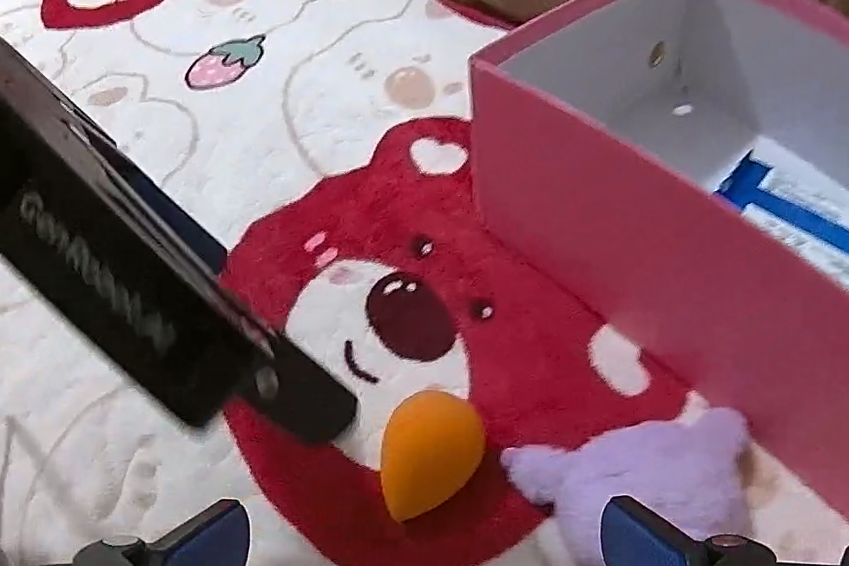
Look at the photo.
Can you estimate how wide the orange egg at (434, 436) actually is? Answer in m. Answer in JSON.
Answer:
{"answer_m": 0.043}
From this vantage point, how far off is the pink box at (598, 177)? Answer in m. Answer in JSON.
Answer:
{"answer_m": 0.238}
Can you tell me which is farther away, the bear-print blanket at (299, 102) or the orange egg at (434, 436)? Answer in JSON.
Answer:
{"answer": "bear-print blanket"}
